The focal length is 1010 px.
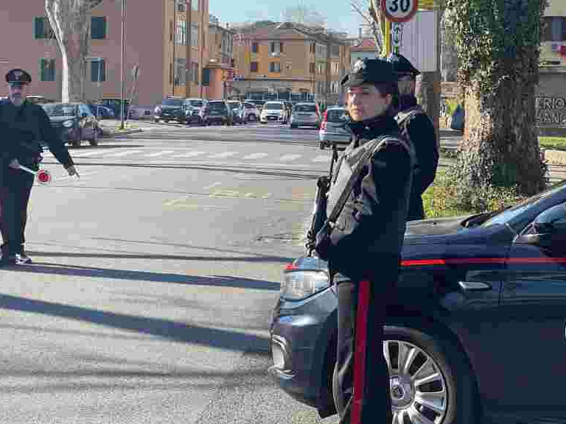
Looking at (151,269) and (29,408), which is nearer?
(29,408)

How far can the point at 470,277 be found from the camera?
4.29 meters

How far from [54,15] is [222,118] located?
75.2 feet

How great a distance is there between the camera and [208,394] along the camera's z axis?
549cm

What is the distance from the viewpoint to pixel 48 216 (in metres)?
13.3

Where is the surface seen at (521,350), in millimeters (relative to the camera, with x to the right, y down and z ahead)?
(983, 570, 4227)

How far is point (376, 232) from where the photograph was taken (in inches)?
152

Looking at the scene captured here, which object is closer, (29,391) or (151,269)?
(29,391)

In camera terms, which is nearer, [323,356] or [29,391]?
[323,356]

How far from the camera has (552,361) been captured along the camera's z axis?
419cm

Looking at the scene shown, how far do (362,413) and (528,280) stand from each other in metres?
0.88

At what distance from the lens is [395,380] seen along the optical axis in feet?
14.8

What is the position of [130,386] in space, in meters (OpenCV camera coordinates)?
(-0.85, 0.97, 5.60)

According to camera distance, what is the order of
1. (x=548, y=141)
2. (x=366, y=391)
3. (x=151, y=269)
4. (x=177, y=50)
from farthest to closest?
(x=177, y=50) > (x=548, y=141) > (x=151, y=269) > (x=366, y=391)

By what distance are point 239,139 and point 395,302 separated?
115ft

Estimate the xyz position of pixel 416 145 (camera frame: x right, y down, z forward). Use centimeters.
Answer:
(91, -46, 691)

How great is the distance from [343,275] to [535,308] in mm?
837

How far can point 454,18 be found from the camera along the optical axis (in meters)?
13.6

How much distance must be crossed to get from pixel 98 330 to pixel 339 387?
3201mm

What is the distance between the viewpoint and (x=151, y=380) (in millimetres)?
5717

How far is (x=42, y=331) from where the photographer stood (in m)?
6.83

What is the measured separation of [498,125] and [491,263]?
9.23 m

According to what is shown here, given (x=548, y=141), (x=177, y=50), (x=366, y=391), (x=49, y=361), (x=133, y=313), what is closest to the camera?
(x=366, y=391)
